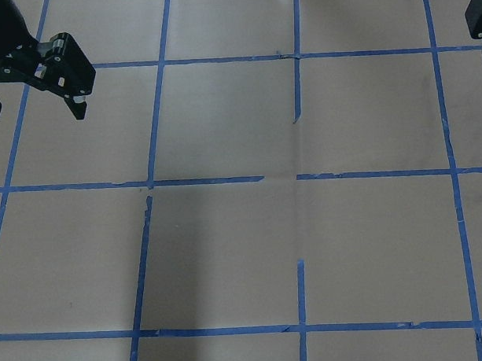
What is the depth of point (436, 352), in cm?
76.5
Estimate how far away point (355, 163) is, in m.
0.890
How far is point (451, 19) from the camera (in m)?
0.996
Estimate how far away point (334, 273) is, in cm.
81.2
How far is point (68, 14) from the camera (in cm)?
105.2
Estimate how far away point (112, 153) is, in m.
0.919
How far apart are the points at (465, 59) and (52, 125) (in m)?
0.726
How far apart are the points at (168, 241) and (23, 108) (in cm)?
37.8
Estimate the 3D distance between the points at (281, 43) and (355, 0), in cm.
16.9
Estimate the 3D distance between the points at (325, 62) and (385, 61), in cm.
10.5
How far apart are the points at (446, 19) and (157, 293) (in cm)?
69.1
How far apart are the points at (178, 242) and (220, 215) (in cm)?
7.6
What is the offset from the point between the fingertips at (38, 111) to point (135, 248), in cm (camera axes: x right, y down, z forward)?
3.0, 17.5, 26.5
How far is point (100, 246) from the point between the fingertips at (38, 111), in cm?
32.6
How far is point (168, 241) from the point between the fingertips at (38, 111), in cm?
32.8
